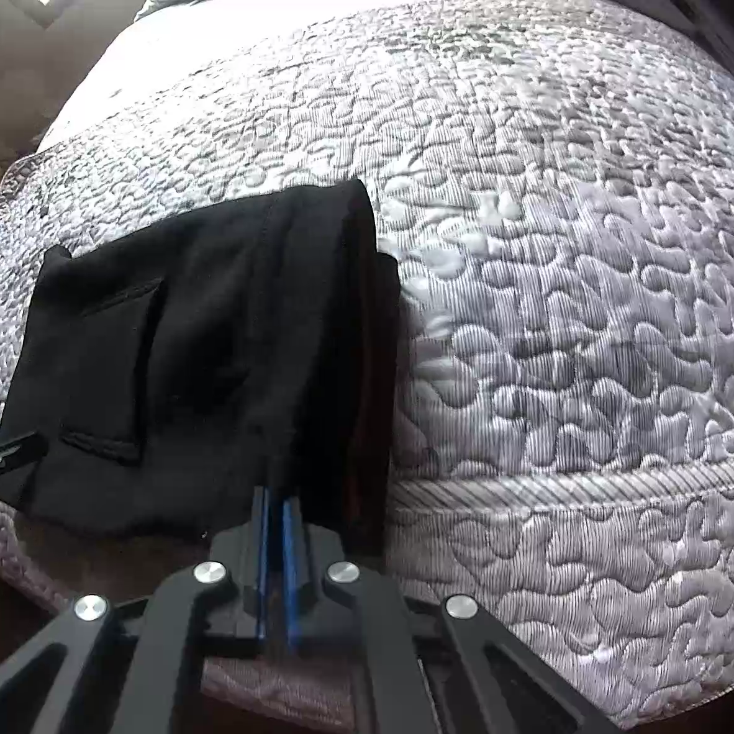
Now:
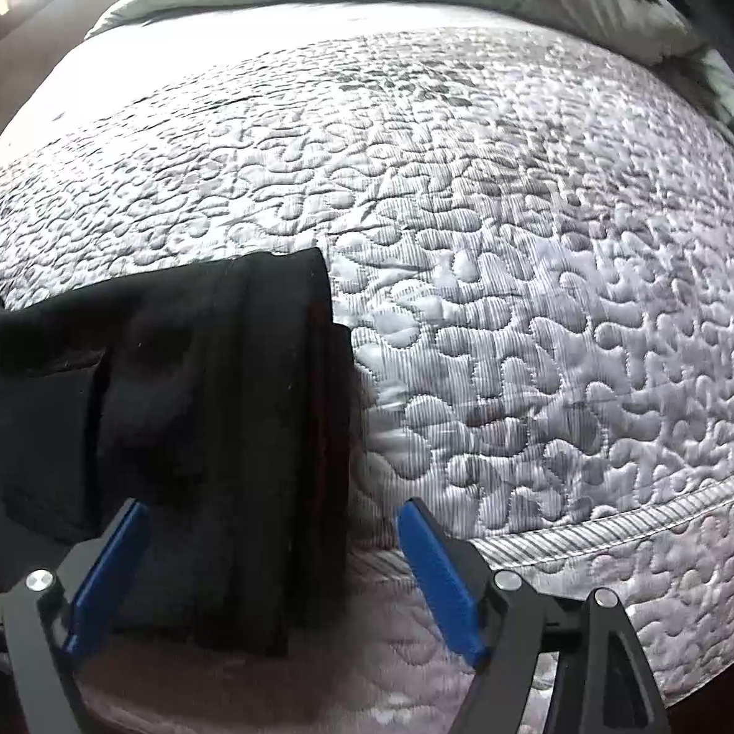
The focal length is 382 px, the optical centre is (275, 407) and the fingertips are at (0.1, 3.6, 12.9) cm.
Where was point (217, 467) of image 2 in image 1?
[257, 372]
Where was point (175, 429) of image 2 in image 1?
[220, 343]
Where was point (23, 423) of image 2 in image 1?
[80, 356]
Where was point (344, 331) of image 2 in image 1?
[391, 261]
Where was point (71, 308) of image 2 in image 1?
[130, 246]
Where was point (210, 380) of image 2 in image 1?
[254, 296]
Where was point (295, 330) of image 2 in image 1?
[336, 243]
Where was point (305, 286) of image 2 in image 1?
[346, 207]
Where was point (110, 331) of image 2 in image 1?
[165, 263]
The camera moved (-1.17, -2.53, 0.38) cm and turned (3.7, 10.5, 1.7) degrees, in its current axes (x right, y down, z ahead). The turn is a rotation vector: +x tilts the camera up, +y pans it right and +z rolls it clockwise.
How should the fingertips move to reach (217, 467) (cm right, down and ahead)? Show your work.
In image 1: (257, 372)
Lens distortion: small
Without the rotation = (257, 372) rotated by (-3.7, -10.5, -1.7) degrees = (185, 398)
Shift in y = 398 - 467 = -69 px
Pixels from centre = 398 - 407 = -9 px
Depth = (focal length * move down - pixels from centre * move ahead) / shift = (382 * (-2.53) - (-9) * 0.38) / (-69) = (-966.46 - (-3.42)) / (-69) = -963.04 / (-69) = 14.0 cm
Right of the camera = (x - centre x) * depth / focal length = (217 - 275) * 14.0 / 382 = -2.1 cm
Down from the camera = (y - centre y) * depth / focal length = (467 - 407) * 14.0 / 382 = 2.2 cm
From the fingertips = (right, down, depth) - fingertips = (-2.1, 2.2, 14.0) - (0.1, 3.6, 12.9) = (-2.2, -1.4, 1.1) cm
Would the fingertips close on that exact spot? maybe
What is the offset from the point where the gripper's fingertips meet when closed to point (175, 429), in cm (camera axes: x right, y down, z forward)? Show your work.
In image 1: (220, 343)
Lens distortion: small
Without the rotation = (220, 343) rotated by (-3.7, -10.5, -1.7) degrees = (145, 369)
Shift in y = 369 - 429 = -60 px
Pixels from centre = 369 - 407 = -38 px
Depth = (focal length * move down - pixels from centre * move ahead) / shift = (382 * (-2.53) - (-38) * 0.38) / (-60) = (-966.46 - (-14.44)) / (-60) = -952.02 / (-60) = 15.9 cm
Right of the camera = (x - centre x) * depth / focal length = (175 - 275) * 15.9 / 382 = -4.2 cm
Down from the camera = (y - centre y) * depth / focal length = (429 - 407) * 15.9 / 382 = 0.9 cm
From the fingertips = (right, down, depth) - fingertips = (-4.2, 0.9, 15.9) - (0.1, 3.6, 12.9) = (-4.3, -2.7, 3.0) cm
Would the fingertips close on that exact spot? no
